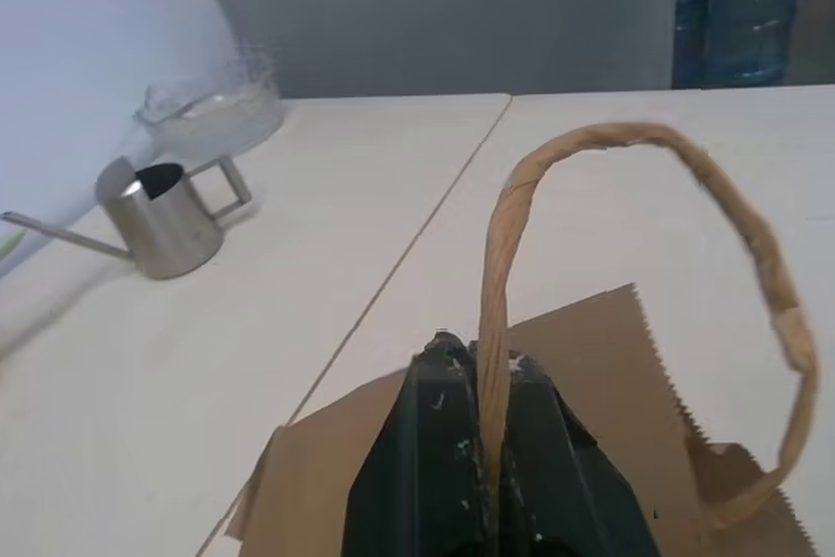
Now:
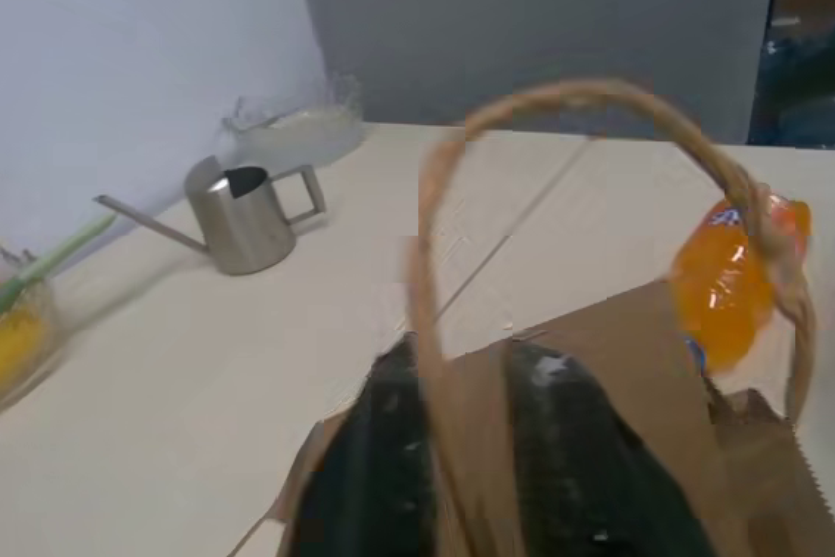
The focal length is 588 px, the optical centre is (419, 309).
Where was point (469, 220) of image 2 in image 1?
[399, 195]
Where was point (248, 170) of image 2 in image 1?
[163, 167]
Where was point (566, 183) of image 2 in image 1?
[493, 146]
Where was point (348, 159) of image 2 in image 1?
[270, 142]
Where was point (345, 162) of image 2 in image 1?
[267, 146]
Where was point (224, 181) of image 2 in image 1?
[137, 184]
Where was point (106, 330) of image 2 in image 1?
[32, 355]
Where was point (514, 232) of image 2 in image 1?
[446, 203]
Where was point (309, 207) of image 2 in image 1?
[233, 199]
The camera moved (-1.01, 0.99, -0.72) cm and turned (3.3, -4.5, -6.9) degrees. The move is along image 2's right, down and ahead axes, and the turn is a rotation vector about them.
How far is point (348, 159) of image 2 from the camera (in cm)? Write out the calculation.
Match in image 1: (270, 142)
Lens distortion: small
Corrected for the turn = (270, 142) rotated by (-3.3, 4.5, 6.9) degrees = (338, 167)
Parallax in x = 338 - 348 = -10 px
Pixels from centre = 338 - 419 = -81 px
Depth = (focal length * move right - pixels from centre * move ahead) / parallax = (588 * (-1.01) - (-81) * (-0.72)) / (-10) = (-593.88 - 58.32) / (-10) = -652.2 / (-10) = 65.2 cm
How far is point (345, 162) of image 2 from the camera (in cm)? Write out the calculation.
Match in image 1: (267, 146)
Lens distortion: small
Corrected for the turn = (267, 146) rotated by (-3.3, 4.5, 6.9) degrees = (335, 170)
Parallax in x = 335 - 345 = -10 px
Pixels from centre = 335 - 419 = -84 px
Depth = (focal length * move right - pixels from centre * move ahead) / parallax = (588 * (-1.01) - (-84) * (-0.72)) / (-10) = (-593.88 - 60.48) / (-10) = -654.36 / (-10) = 65.4 cm
